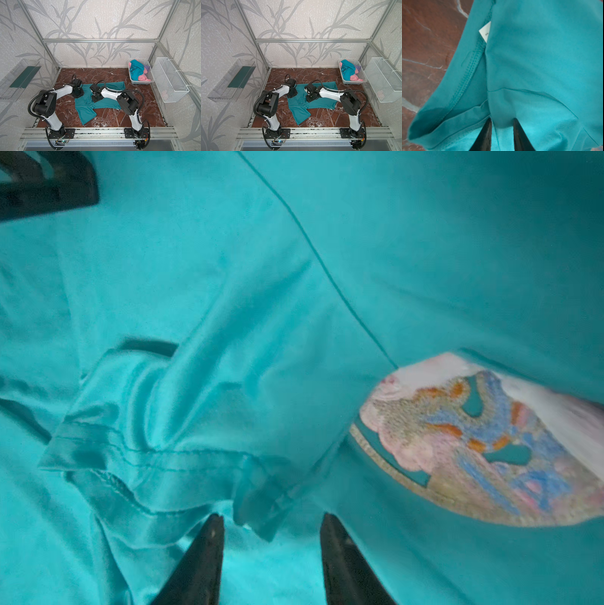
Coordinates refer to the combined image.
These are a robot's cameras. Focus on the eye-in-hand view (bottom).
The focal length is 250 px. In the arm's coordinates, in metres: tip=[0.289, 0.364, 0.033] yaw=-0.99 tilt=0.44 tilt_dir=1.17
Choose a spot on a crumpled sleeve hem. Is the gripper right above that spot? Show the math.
Crumpled sleeve hem: at (167, 461)
Spot straight below the gripper: (275, 504)
Offset right in the picture ≈ -0.045 m
Offset up in the picture ≈ 0.017 m
Picture right, in the arm's axes = (cos(yaw), sin(yaw)) = (cos(-0.99), sin(-0.99)) = (0.549, -0.836)
Picture up, in the arm's axes = (-sin(yaw), cos(yaw)) = (0.836, 0.549)
Move = offset right * picture right + offset up * picture up = -0.045 * (0.549, -0.836) + 0.017 * (0.836, 0.549) = (-0.010, 0.047) m
Goal = tip + move = (0.289, 0.364) + (-0.010, 0.047) = (0.279, 0.411) m
Distance to move = sqrt((-0.010)^2 + 0.047^2) = 0.048 m
Lined up (within 0.02 m)? 0.048 >= 0.02, so no
